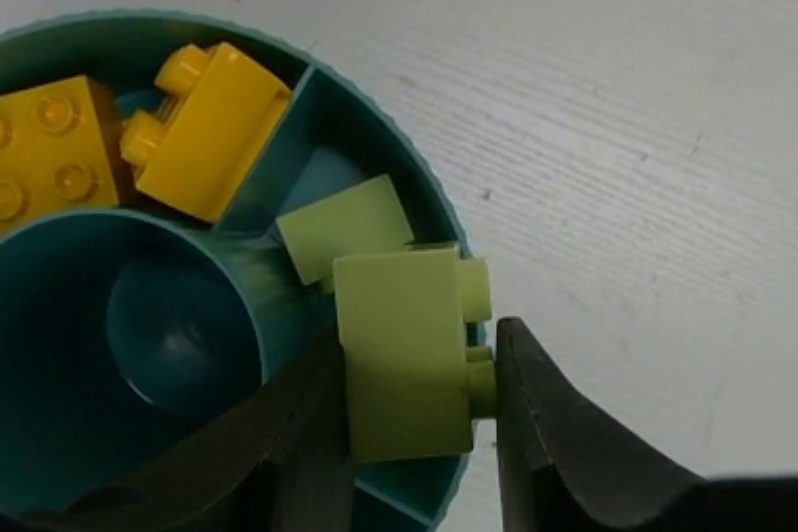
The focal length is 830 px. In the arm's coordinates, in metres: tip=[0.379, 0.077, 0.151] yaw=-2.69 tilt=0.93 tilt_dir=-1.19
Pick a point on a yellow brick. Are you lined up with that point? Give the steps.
Yellow brick: at (191, 151)
Where the gripper would land if it went straight down: (429, 337)
Error right in the image ≈ -0.045 m
Error up in the image ≈ 0.035 m
Image right, in the arm's axes = (cos(yaw), sin(yaw)) = (cos(-2.69), sin(-2.69)) = (-0.900, -0.436)
Image up, in the arm's axes = (-sin(yaw), cos(yaw)) = (0.436, -0.900)
Move = error right * image right + error up * image up = -0.045 * (-0.900, -0.436) + 0.035 * (0.436, -0.900) = (0.056, -0.012) m
New position = tip + move = (0.379, 0.077) + (0.056, -0.012) = (0.435, 0.065) m
Distance to move = sqrt(0.056^2 + (-0.012)^2) = 0.057 m
Lined up (within 0.02 m)? 0.057 >= 0.02, so no
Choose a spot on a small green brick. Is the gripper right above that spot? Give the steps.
Small green brick: at (355, 223)
Where the gripper would land if it went straight down: (429, 337)
Error right in the image ≈ -0.015 m
Error up in the image ≈ 0.024 m
Image right, in the arm's axes = (cos(yaw), sin(yaw)) = (cos(-2.69), sin(-2.69)) = (-0.900, -0.436)
Image up, in the arm's axes = (-sin(yaw), cos(yaw)) = (0.436, -0.900)
Move = error right * image right + error up * image up = -0.015 * (-0.900, -0.436) + 0.024 * (0.436, -0.900) = (0.024, -0.015) m
New position = tip + move = (0.379, 0.077) + (0.024, -0.015) = (0.403, 0.062) m
Distance to move = sqrt(0.024^2 + (-0.015)^2) = 0.028 m
Lined up (within 0.02 m)? 0.028 >= 0.02, so no
